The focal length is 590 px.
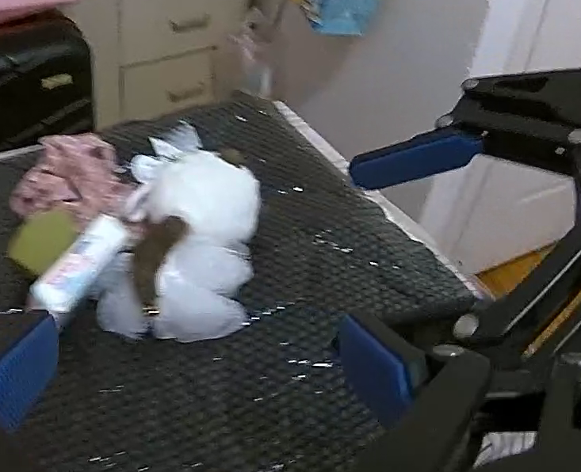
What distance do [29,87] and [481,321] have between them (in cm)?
89.9

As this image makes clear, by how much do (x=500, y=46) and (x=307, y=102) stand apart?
527 millimetres

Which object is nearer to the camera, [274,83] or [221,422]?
[221,422]

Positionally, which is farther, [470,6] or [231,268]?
[470,6]

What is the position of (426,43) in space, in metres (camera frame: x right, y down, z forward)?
(0.243, -0.325, 0.966)

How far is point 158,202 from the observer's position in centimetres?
36.4

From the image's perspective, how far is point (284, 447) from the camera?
31.8cm

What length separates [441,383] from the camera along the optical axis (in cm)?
9.8

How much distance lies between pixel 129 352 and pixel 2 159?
0.23m

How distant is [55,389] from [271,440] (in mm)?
127

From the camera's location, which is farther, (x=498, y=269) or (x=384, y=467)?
(x=498, y=269)

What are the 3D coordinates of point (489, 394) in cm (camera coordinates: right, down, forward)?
(3.6, 2.9, 10.0)

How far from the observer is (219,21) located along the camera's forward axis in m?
1.34

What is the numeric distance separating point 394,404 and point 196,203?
0.26 m

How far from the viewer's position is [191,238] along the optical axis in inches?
13.97

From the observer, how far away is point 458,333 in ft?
0.57

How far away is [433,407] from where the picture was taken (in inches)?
3.51

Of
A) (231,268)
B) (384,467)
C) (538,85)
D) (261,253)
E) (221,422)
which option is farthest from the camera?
(261,253)

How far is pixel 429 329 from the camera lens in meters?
0.18

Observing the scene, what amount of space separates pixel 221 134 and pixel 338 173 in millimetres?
110

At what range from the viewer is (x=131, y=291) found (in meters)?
0.32

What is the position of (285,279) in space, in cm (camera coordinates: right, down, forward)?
(-0.3, 3.0, 41.4)

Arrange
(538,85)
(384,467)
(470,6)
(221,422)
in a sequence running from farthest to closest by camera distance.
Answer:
(470,6) > (221,422) > (538,85) > (384,467)
